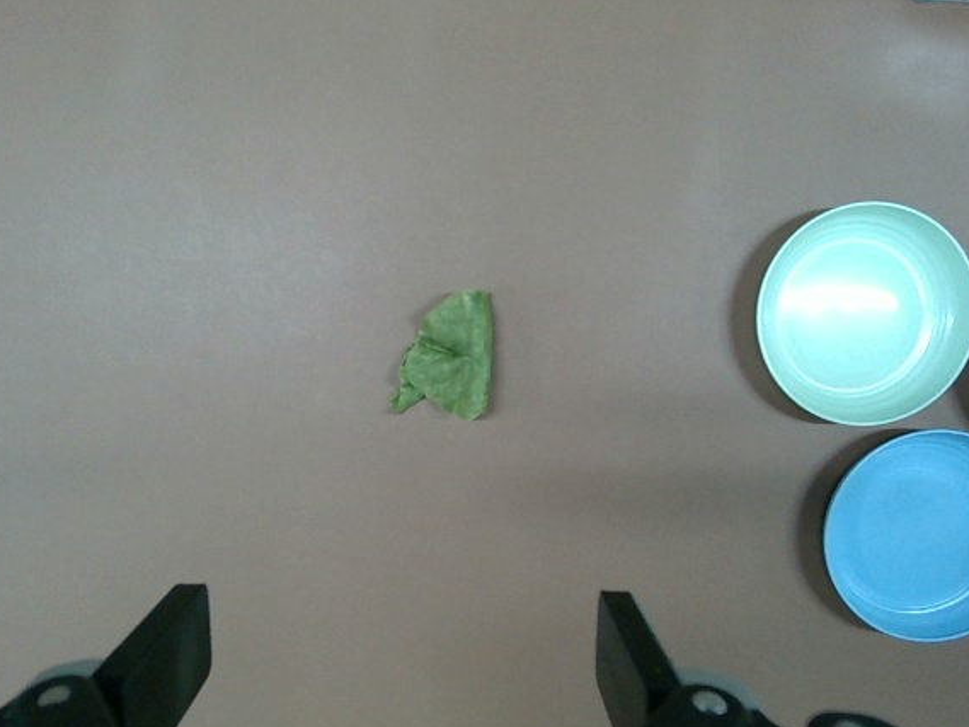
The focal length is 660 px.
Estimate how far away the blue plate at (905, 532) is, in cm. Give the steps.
Real size ≈ 18.7 cm
Opposite edges: (905, 436), (905, 637)
Apparent size = 637 − 436 = 201 px
Depth = focal length × real size ÷ apparent size = 660 × 18.7 ÷ 201 = 61.4 cm
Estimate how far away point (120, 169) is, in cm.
59.6
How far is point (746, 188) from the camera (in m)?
0.598
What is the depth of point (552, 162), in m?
0.596
